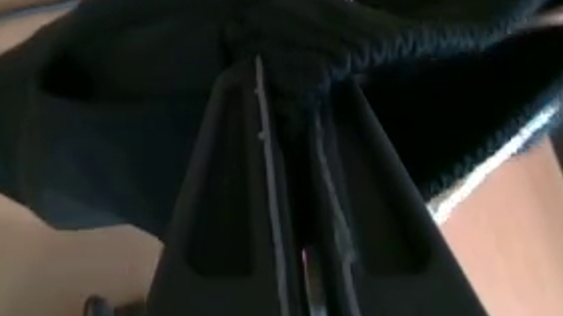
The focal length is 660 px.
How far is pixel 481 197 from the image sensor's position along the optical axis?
5.505 feet

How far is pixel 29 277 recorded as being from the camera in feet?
3.949

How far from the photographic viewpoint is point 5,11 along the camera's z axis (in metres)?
1.244

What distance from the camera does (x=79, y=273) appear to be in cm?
124.1

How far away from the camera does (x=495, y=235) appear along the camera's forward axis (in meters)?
1.682

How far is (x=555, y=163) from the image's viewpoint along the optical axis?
181.4 centimetres

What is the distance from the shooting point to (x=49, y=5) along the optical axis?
127.8 centimetres

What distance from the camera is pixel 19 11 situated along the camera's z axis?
1.252m

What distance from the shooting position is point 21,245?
1205 millimetres
